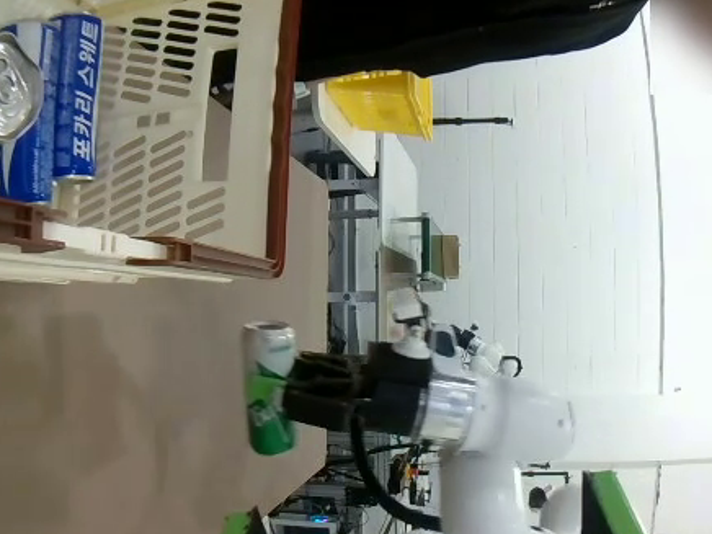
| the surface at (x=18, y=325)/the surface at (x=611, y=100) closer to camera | surface at (x=18, y=325) |
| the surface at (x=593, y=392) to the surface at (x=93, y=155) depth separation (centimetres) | 376.8 |
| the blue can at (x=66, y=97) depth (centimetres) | 39.3 |
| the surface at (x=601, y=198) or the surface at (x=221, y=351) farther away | surface at (x=601, y=198) |
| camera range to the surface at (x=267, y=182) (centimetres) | 40.8 |
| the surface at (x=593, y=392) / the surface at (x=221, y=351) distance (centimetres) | 405.9 |
